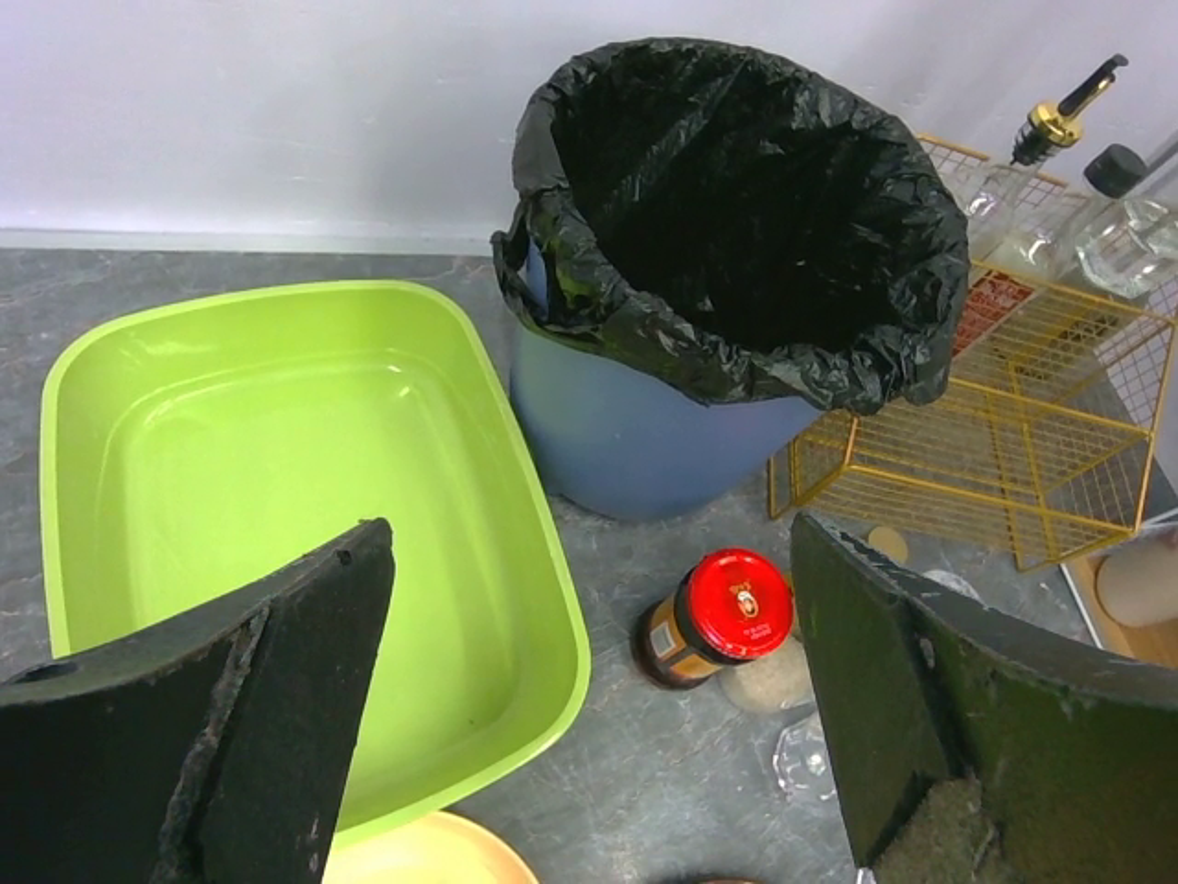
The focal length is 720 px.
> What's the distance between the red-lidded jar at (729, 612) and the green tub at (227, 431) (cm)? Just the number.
38.3
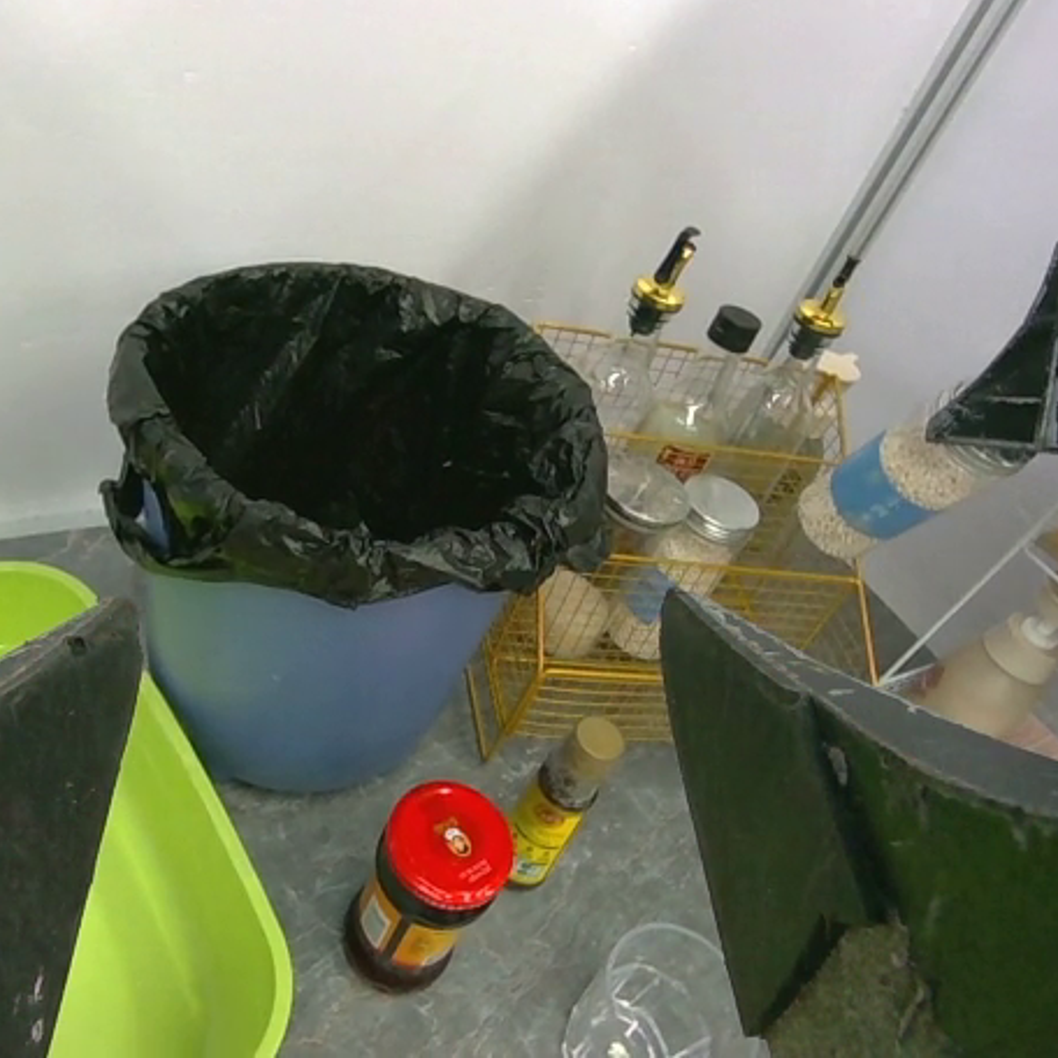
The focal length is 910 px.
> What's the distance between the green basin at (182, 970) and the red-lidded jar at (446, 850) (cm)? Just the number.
17.8
